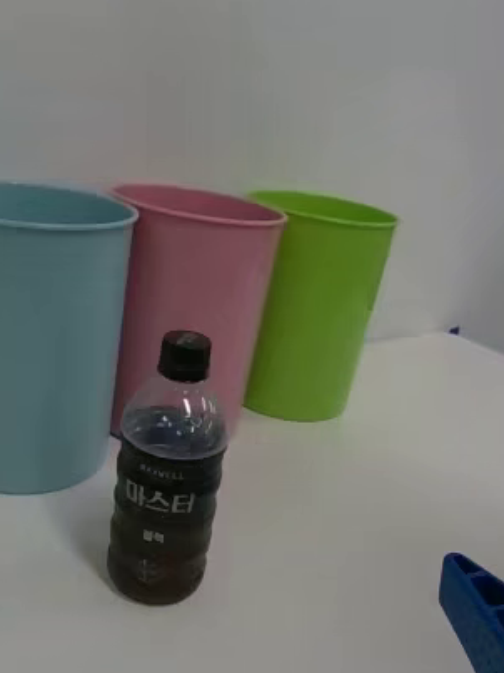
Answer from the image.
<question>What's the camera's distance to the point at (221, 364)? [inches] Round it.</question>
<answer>24</answer>
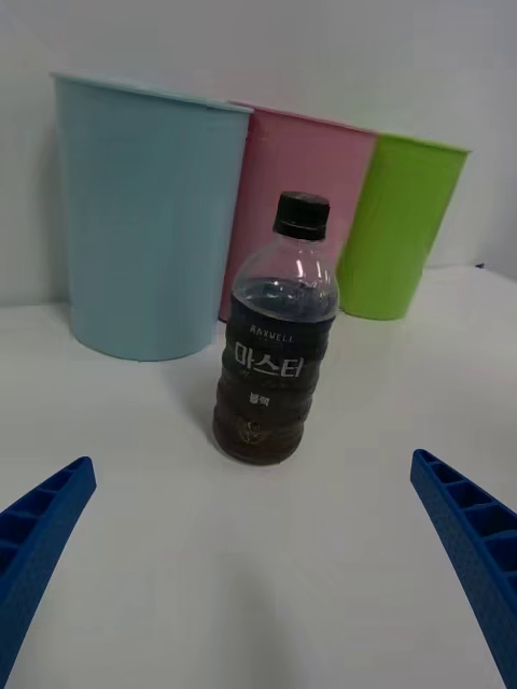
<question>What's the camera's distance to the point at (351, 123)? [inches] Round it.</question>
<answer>23</answer>
